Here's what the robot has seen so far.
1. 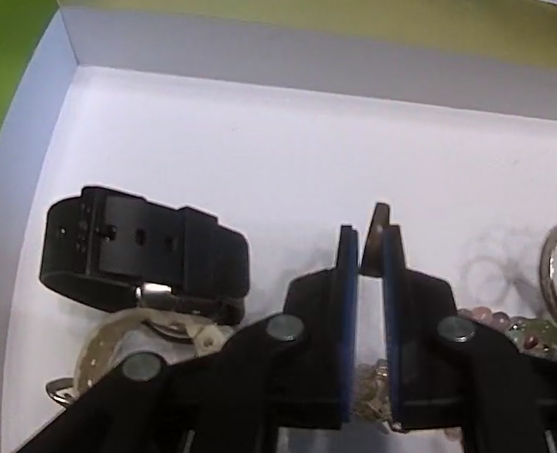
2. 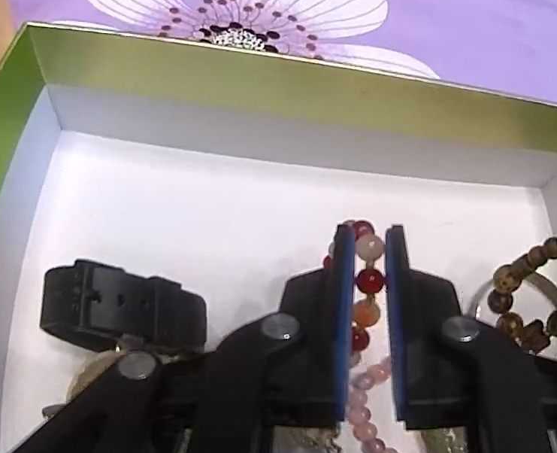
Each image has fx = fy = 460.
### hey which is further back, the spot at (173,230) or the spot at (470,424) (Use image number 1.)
It would be the spot at (173,230).

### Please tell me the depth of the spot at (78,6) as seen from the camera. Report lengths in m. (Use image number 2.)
Somewhere near 0.253 metres.

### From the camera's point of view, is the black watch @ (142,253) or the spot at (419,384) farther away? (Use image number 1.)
The black watch @ (142,253) is further away.

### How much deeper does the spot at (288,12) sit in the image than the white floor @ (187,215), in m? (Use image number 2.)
0.068 metres behind.

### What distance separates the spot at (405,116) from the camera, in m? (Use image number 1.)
About 0.193 metres from the camera.

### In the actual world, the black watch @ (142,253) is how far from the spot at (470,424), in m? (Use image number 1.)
That's roughly 0.073 metres.

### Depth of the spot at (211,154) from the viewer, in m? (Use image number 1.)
Around 0.179 metres.

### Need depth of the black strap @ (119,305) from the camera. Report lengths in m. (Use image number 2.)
0.129 metres from the camera.

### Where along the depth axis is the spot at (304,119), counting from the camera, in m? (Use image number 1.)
It's 0.187 metres away.

